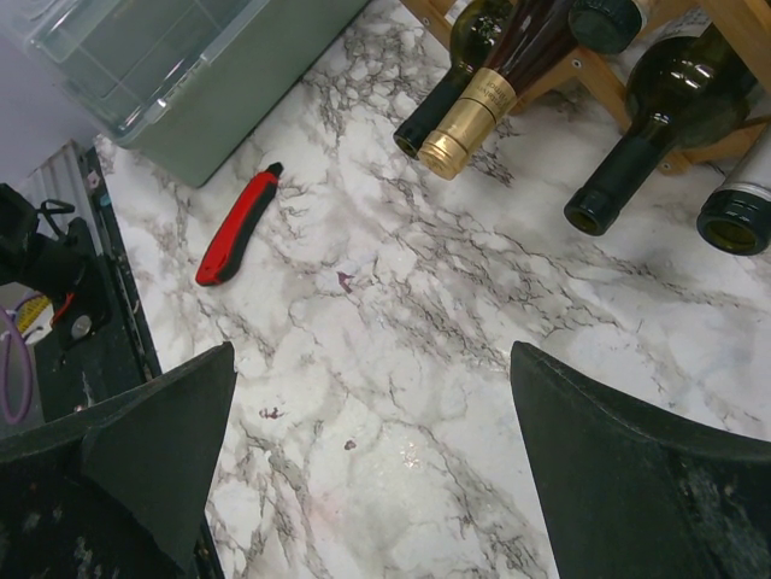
Prompt: How should the gripper move laterally to line up with the red box cutter: to the right or to the left?
Response: left

Prompt: The wine rack at (742, 21) is the target. Does the red box cutter need to go farther from the camera or closer to it to reach it? Answer with one word.
Response: closer

Prompt: Imagine sliding the red box cutter at (223, 258) to where the wine bottle at (692, 91) is: how far left/right, up/down and forward/back does it go, by the camera's axes?
Response: 35.0 centimetres to the right, 8.5 centimetres up and 20.4 centimetres back

Prompt: Along the horizontal axis, is the end effector left of the wine rack at (742, 21)?
Response: yes

Prompt: For the red box cutter to reach the wine rack at (742, 21), which vertical direction in the image does it need to move?
Response: up

